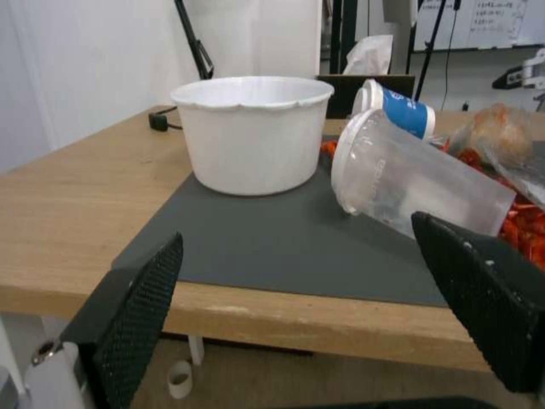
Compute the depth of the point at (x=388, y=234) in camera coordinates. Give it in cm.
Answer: The distance from the camera to the point at (x=388, y=234) is 28.1 centimeters.
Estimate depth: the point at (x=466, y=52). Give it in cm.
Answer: Looking through the camera, the point at (x=466, y=52) is about 234.6 centimeters away.
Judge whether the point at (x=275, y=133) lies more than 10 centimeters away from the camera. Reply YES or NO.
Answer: YES
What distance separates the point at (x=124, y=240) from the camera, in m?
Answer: The point at (x=124, y=240) has a depth from the camera of 0.292 meters.
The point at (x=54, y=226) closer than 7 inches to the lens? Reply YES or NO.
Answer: NO
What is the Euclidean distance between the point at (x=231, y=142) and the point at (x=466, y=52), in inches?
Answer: The distance from the point at (x=231, y=142) to the point at (x=466, y=52) is 110.8 inches.
